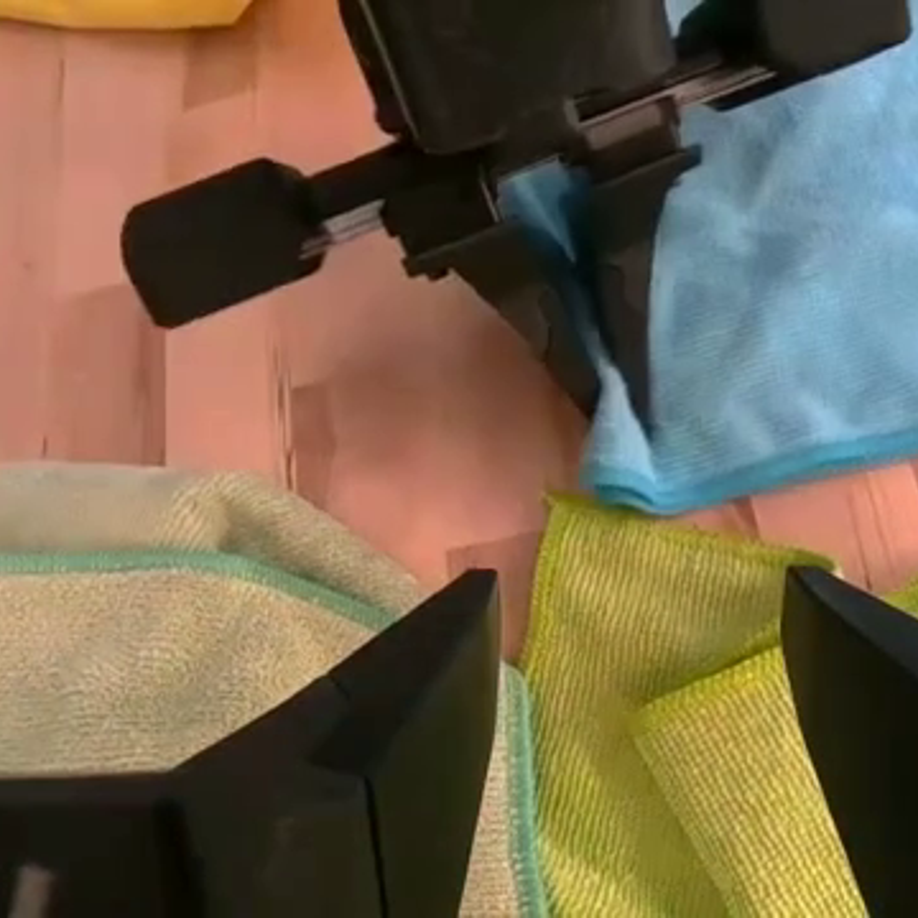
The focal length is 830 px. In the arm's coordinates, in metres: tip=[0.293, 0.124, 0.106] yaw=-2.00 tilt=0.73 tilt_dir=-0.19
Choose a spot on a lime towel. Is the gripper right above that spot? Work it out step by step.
Lime towel: at (738, 689)
Where the gripper would land: (699, 673)
Gap right in the image ≈ 0.008 m
Gap up in the image ≈ -0.004 m
Image right, in the arm's axes = (cos(yaw), sin(yaw)) = (cos(-2.00), sin(-2.00)) = (-0.416, -0.909)
Image up, in the arm's axes = (-sin(yaw), cos(yaw)) = (0.909, -0.416)
Move = gap right × image right + gap up × image up = 0.008 × (-0.416, -0.909) + (-0.004) × (0.909, -0.416) = (-0.007, -0.006) m
Goal = tip + move = (0.293, 0.124) + (-0.007, -0.006) = (0.286, 0.118) m
Distance to move = √((-0.007)² + (-0.006)²) = 0.009 m
Lined up (within 0.02 m)? 0.009 < 0.02, so yes
